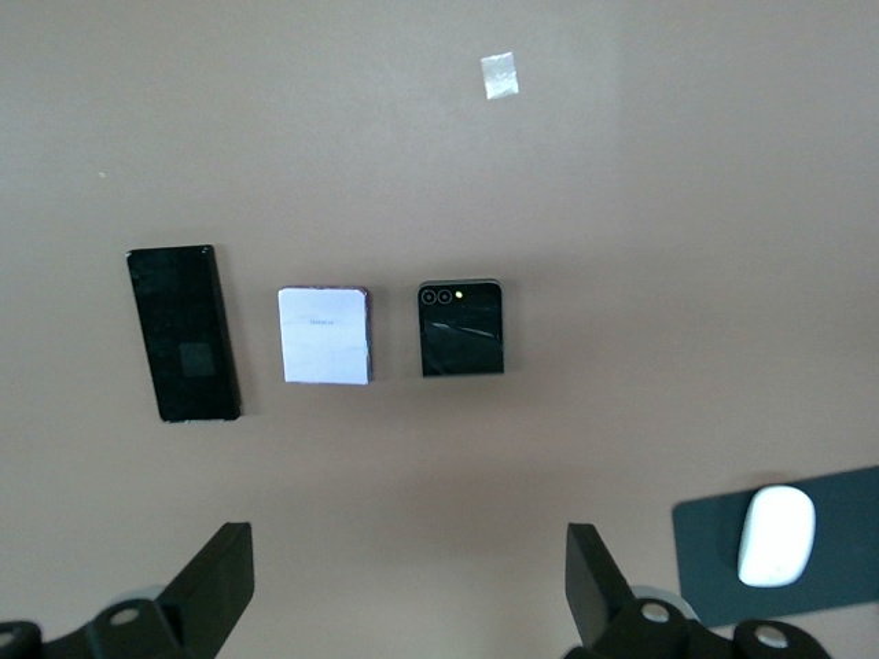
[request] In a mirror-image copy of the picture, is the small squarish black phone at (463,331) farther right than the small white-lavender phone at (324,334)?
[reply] No.
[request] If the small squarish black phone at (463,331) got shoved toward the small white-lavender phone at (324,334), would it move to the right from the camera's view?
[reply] No.
